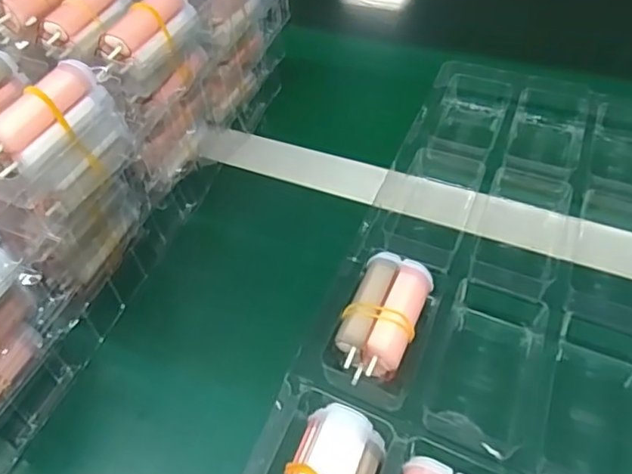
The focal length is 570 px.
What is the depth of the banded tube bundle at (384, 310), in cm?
31.3
